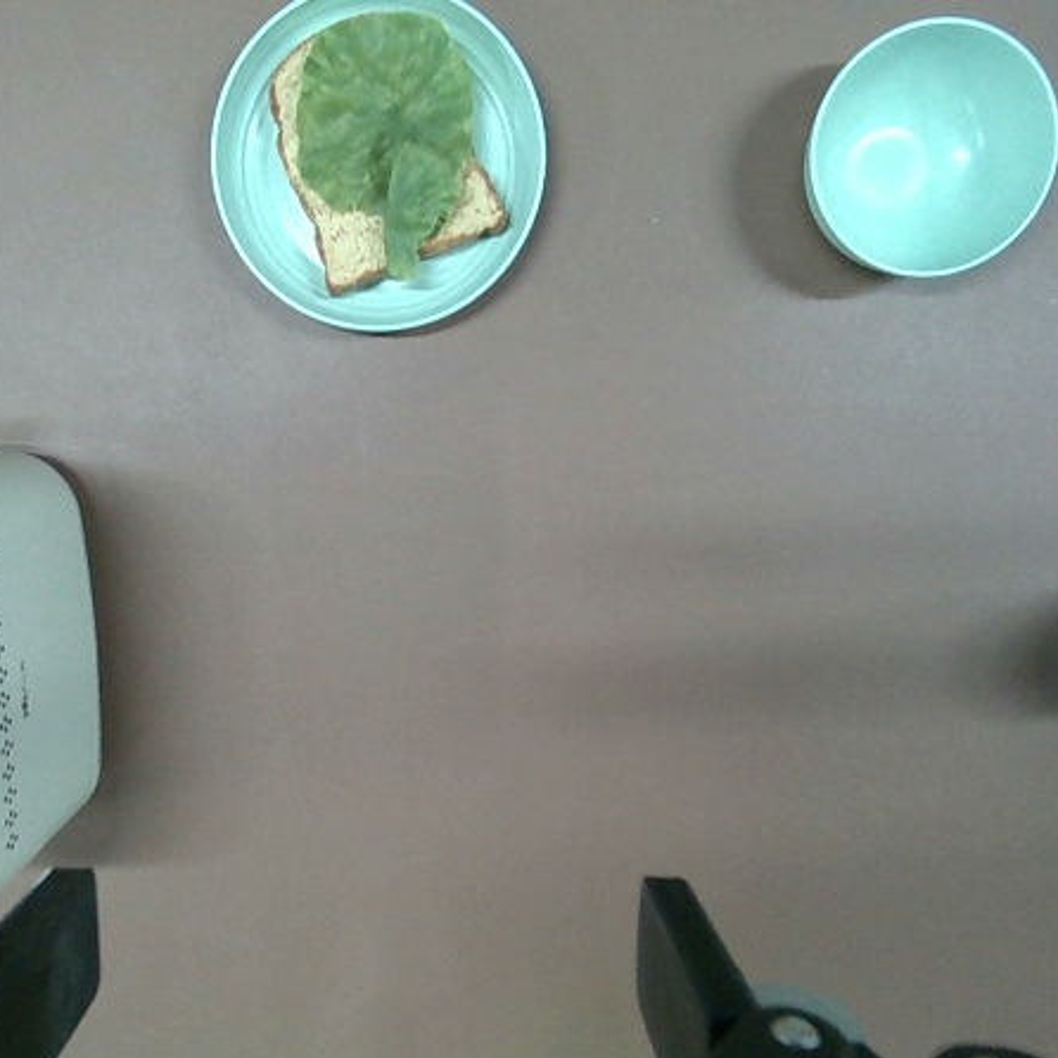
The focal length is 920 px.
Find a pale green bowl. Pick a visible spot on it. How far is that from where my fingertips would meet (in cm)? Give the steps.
Where the fingertips would meet: pixel (369, 926), depth ≈ 16.4 cm
Pale green bowl: pixel (933, 141), depth ≈ 54.1 cm
Forward = object depth - fingertip depth = 54.1 - 16.4 = 37.7 cm
Right of the fingertips ≈ 31.1 cm
Down from the fingertips ≈ -32.3 cm
Straight-line distance = sqrt(forward^2 + right^2 + down^2) = sqrt(37.7^2 + 31.1^2 + (-32.3)^2) = 58.6 cm
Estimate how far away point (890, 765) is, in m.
0.62
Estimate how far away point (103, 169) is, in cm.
57.1
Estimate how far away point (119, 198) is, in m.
0.57
